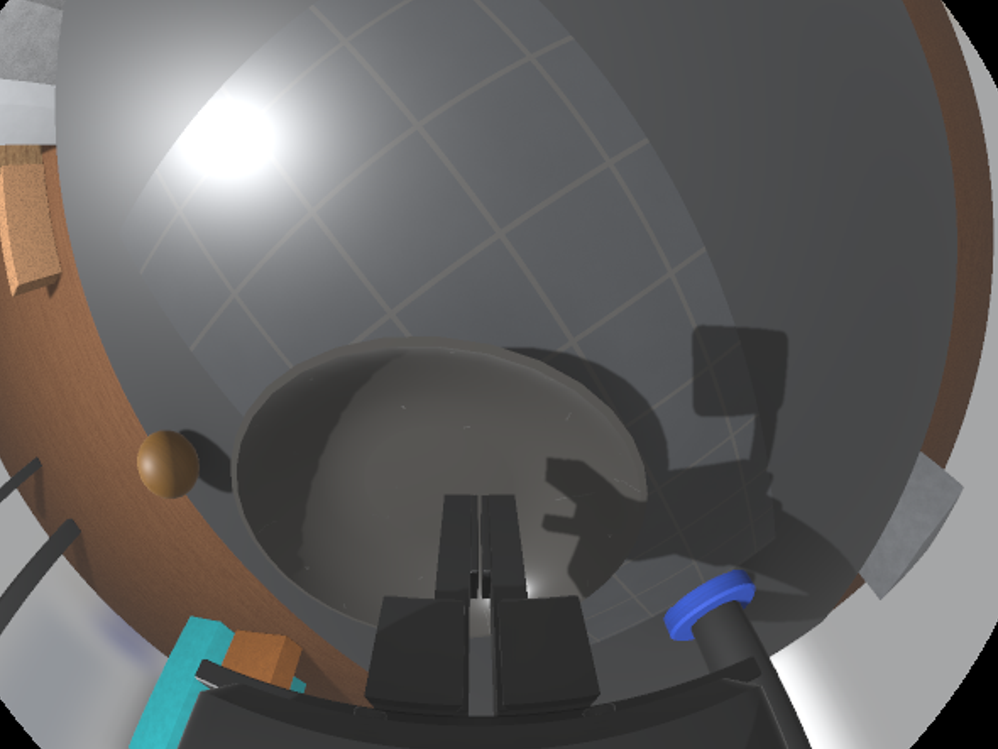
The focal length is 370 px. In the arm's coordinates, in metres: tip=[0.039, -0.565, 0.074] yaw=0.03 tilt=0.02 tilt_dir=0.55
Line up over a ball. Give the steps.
Ball: pixel (168, 464)
Where the gripper would land: (476, 424)
Offset right in the image: about -0.161 m
Offset up in the image: about -0.020 m
Image right, in the arm's axes = (cos(yaw), sin(yaw)) = (cos(0.03), sin(0.03)) = (1.000, 0.030)
Image up, in the arm's axes = (-sin(yaw), cos(yaw)) = (-0.030, 1.000)
Move = offset right * image right + offset up * image up = -0.161 * (1.000, 0.030) + (-0.020) * (-0.030, 1.000) = (-0.160, -0.025) m
Goal = tip + move = (0.039, -0.565) + (-0.160, -0.025) = (-0.121, -0.590) m
Distance to move = sqrt((-0.160)^2 + (-0.025)^2) = 0.162 m
Already lined up (within 0.02 m)? 0.162 >= 0.02, so no
